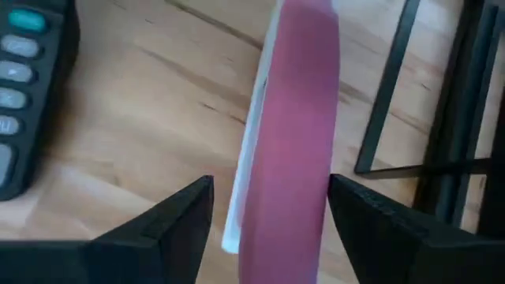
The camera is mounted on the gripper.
* **offset from gripper axis to the calculator:** left: 118 mm and up: 67 mm
* **approach-axis distance from the jaw tips to the calculator:** 46 mm
